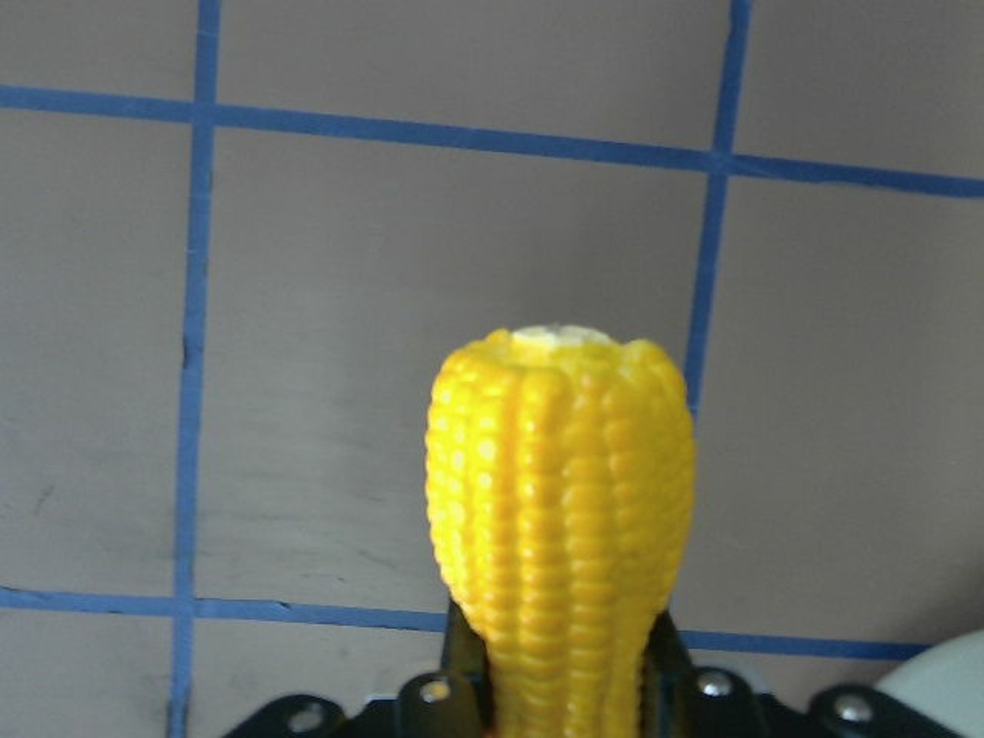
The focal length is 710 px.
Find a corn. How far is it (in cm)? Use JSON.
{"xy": [561, 431], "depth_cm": 12.9}
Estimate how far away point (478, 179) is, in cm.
33.2
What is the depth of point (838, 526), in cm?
36.3
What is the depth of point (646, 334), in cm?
34.5
